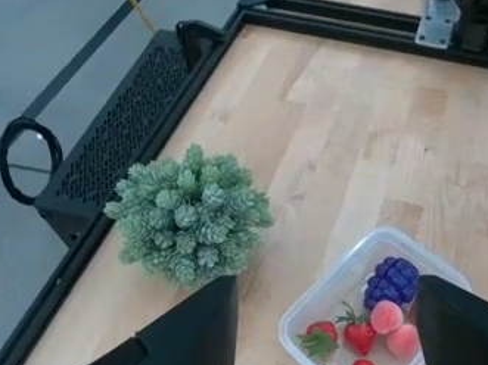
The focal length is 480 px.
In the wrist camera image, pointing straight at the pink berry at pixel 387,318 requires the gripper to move down.
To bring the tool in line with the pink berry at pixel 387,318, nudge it right.
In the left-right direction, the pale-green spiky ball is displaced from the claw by 97 mm left.
